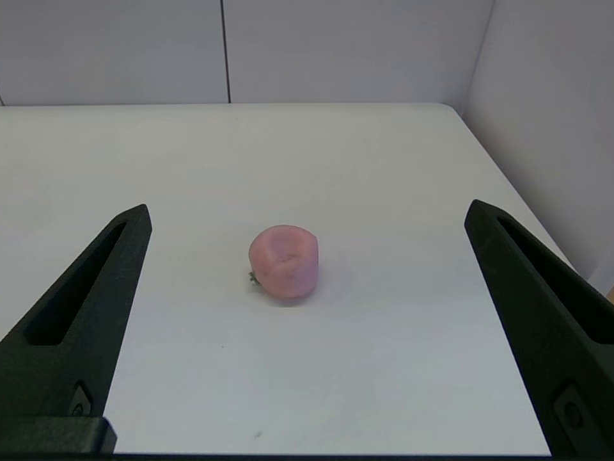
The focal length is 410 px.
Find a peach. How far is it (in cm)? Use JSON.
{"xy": [284, 258], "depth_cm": 34.6}
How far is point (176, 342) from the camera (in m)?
0.34
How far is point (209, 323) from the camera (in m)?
0.35
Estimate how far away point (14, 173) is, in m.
0.56
